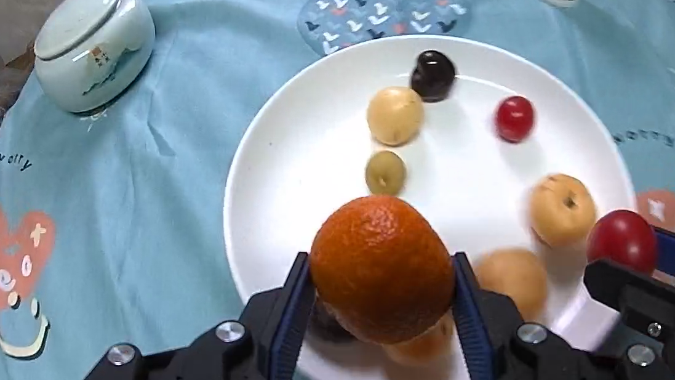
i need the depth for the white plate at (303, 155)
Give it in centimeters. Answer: About 25.1 centimeters from the camera.
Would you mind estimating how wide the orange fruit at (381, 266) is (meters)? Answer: Probably around 0.037 meters.
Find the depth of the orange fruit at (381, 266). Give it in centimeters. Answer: Around 9.8 centimeters.
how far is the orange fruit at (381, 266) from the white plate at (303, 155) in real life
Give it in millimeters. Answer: Around 166 millimeters, point to point.
